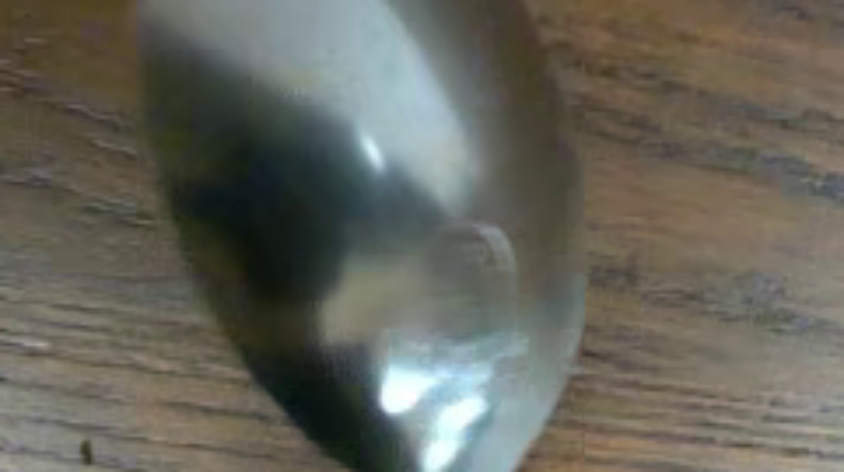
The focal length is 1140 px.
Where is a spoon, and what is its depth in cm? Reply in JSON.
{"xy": [351, 96], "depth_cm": 7.0}
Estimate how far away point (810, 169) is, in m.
0.076
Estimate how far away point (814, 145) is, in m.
0.076
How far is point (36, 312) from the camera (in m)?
0.081
